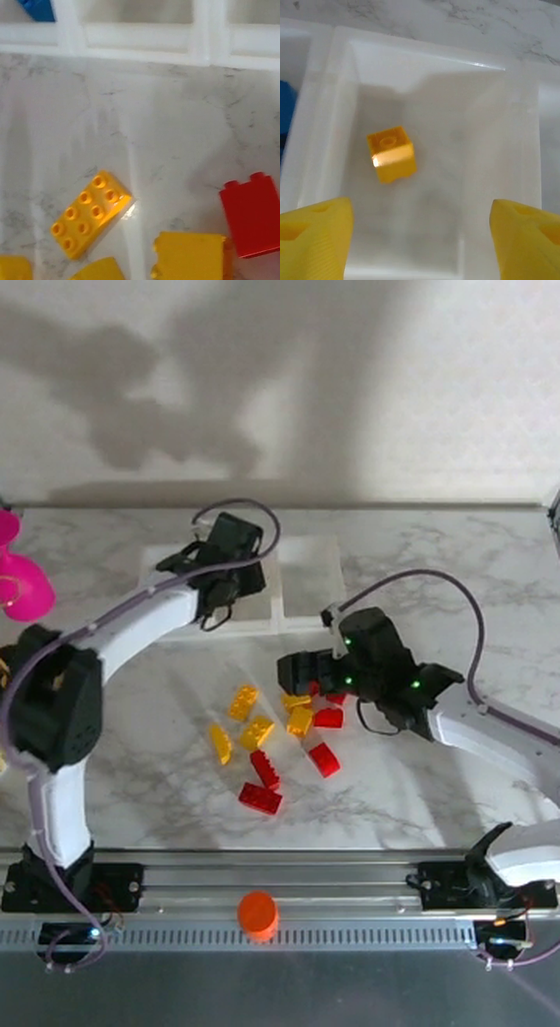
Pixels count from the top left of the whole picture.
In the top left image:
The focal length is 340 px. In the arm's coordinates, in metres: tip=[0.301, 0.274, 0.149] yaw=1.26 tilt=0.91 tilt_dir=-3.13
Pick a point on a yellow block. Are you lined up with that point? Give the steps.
Yellow block: pixel (191, 263)
Where the gripper would land if lowered straight down: (233, 276)
Gap right in the picture ≈ -0.021 m
Gap up in the picture ≈ 0.007 m
Picture right, in the arm's axes = (cos(yaw), sin(yaw)) = (cos(1.26), sin(1.26)) = (0.306, 0.952)
Picture up, in the arm's axes = (-sin(yaw), cos(yaw)) = (-0.952, 0.306)
Move = gap right * picture right + gap up * picture up = -0.021 * (0.306, 0.952) + 0.007 * (-0.952, 0.306) = (-0.013, -0.018) m
Goal = tip + move = (0.301, 0.274) + (-0.013, -0.018) = (0.288, 0.256) m
Distance to move = sqrt((-0.013)^2 + (-0.018)^2) = 0.022 m
Lined up (within 0.02 m)? 0.022 >= 0.02, so no
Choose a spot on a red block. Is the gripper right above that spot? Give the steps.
Red block: pixel (256, 215)
Where the gripper would land if lowered straight down: (233, 276)
Gap right in the picture ≈ 0.017 m
Gap up in the picture ≈ 0.031 m
Picture right, in the arm's axes = (cos(yaw), sin(yaw)) = (cos(1.26), sin(1.26)) = (0.306, 0.952)
Picture up, in the arm's axes = (-sin(yaw), cos(yaw)) = (-0.952, 0.306)
Move = gap right * picture right + gap up * picture up = 0.017 * (0.306, 0.952) + 0.031 * (-0.952, 0.306) = (-0.024, 0.026) m
Goal = tip + move = (0.301, 0.274) + (-0.024, 0.026) = (0.277, 0.300) m
Distance to move = sqrt((-0.024)^2 + 0.026^2) = 0.035 m
Lined up (within 0.02 m)? 0.035 >= 0.02, so no
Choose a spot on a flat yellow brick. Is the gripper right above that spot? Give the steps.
Flat yellow brick: pixel (88, 213)
Where the gripper would land if lowered straight down: (233, 276)
Gap right in the picture ≈ -0.105 m
Gap up in the picture ≈ 0.044 m
Picture right, in the arm's axes = (cos(yaw), sin(yaw)) = (cos(1.26), sin(1.26)) = (0.306, 0.952)
Picture up, in the arm's axes = (-sin(yaw), cos(yaw)) = (-0.952, 0.306)
Move = gap right * picture right + gap up * picture up = -0.105 * (0.306, 0.952) + 0.044 * (-0.952, 0.306) = (-0.074, -0.086) m
Goal = tip + move = (0.301, 0.274) + (-0.074, -0.086) = (0.227, 0.188) m
Distance to move = sqrt((-0.074)^2 + (-0.086)^2) = 0.113 m
Lined up (within 0.02 m)? 0.113 >= 0.02, so no
